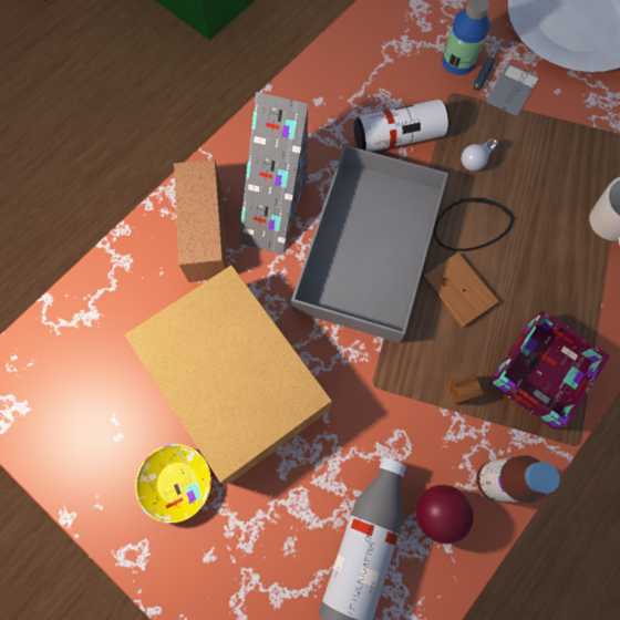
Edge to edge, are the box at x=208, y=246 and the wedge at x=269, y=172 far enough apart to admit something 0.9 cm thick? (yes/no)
Yes
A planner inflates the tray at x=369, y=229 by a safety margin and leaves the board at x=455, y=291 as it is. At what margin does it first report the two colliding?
Approx. 0.7 cm
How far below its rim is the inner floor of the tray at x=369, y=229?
Approx. 4.0 cm
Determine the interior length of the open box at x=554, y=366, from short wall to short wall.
Approx. 10.1 cm
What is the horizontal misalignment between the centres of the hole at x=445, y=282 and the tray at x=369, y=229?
Approx. 11.7 cm
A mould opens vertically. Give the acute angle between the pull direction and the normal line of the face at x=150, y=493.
Approx. 47°
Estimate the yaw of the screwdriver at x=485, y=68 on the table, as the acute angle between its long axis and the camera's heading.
Approx. 26°
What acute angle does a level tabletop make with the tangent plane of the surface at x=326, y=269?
Approx. 0°
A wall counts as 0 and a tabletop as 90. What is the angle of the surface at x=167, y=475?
Approx. 89°
